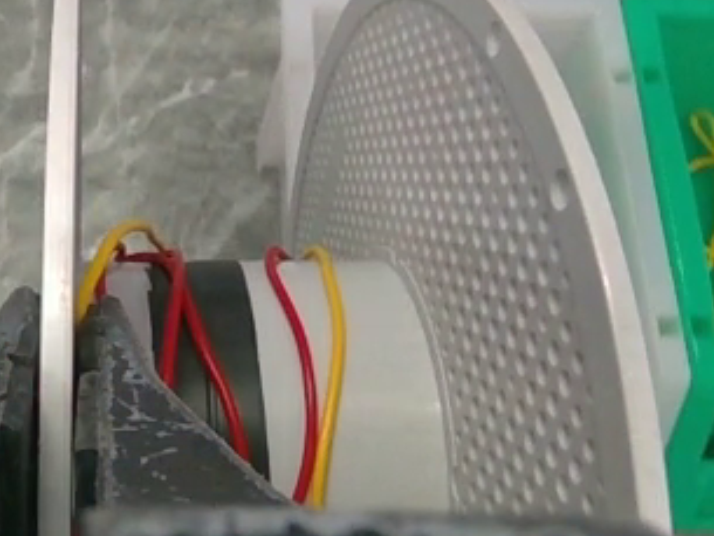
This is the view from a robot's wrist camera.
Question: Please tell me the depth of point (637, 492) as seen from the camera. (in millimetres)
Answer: Approximately 120 millimetres

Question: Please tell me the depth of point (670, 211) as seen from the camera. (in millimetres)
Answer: Approximately 356 millimetres

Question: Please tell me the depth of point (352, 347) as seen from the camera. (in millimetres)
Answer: Approximately 186 millimetres

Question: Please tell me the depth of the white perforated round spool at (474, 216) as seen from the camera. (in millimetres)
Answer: Approximately 166 millimetres

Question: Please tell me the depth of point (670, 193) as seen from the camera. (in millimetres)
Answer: Approximately 358 millimetres

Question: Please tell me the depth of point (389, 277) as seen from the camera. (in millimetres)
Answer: Approximately 195 millimetres

